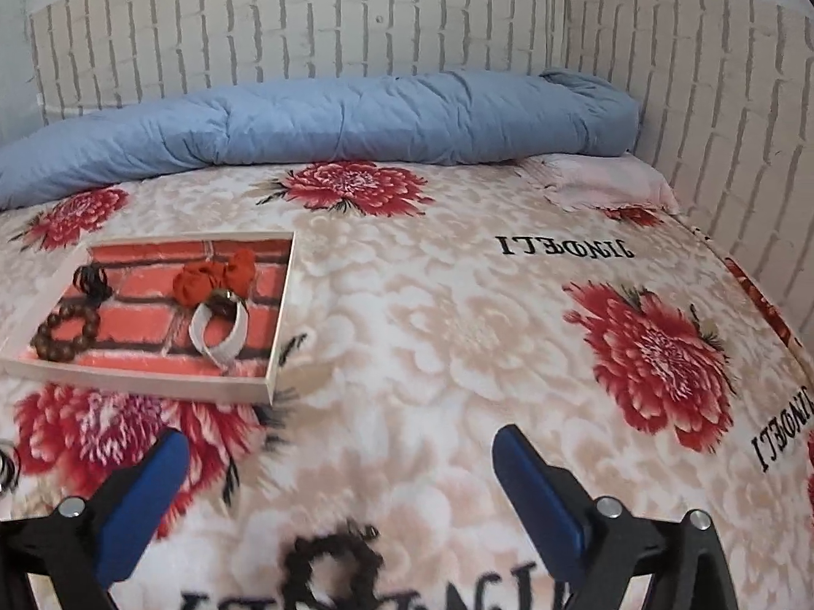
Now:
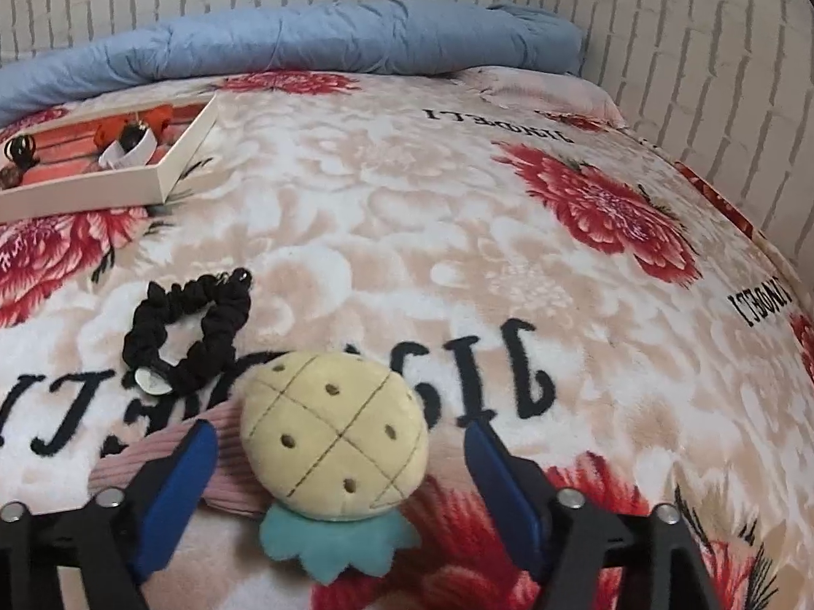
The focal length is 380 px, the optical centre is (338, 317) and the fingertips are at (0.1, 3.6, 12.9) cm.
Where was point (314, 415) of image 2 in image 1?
out of view
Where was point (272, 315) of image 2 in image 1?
[395, 560]
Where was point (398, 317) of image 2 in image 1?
[483, 551]
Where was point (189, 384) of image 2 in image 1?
out of view
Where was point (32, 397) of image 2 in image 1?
out of view
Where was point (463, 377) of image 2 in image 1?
[521, 597]
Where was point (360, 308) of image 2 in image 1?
[457, 547]
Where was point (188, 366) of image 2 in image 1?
[338, 604]
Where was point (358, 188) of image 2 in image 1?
[452, 395]
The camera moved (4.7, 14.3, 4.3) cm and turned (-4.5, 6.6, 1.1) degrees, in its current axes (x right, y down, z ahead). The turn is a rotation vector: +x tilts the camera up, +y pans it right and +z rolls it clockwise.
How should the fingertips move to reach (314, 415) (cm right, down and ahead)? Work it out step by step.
Match in image 1: out of view, so can't triangulate
Depth by eye ≈ 10.4 cm
Right of the camera = (x − centre x) × depth ÷ focal length = (314 − 338) × 10.4 ÷ 380 = -0.7 cm
Down from the camera = (y − centre y) × depth ÷ focal length = (415 − 317) × 10.4 ÷ 380 = 2.7 cm
From the fingertips = (right, down, depth) − fingertips = (-0.7, 2.7, 10.4) − (0.1, 3.6, 12.9) = (-0.8, -0.9, -2.5) cm
Between the fingers? maybe
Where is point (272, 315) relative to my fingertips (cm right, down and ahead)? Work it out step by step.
Match in image 1: (395, 560)
Lens distortion: too large to triangulate
Depth by eye ≈ 18.5 cm
Right of the camera = (x − centre x) × depth ÷ focal length = (272 − 338) × 18.5 ÷ 380 = -3.2 cm
Down from the camera = (y − centre y) × depth ÷ focal length = (315 − 317) × 18.5 ÷ 380 = -0.1 cm
From the fingertips = (right, down, depth) − fingertips = (-3.2, -0.1, 18.5) − (0.1, 3.6, 12.9) = (-3.3, -3.7, 5.6) cm
Between the fingers? no
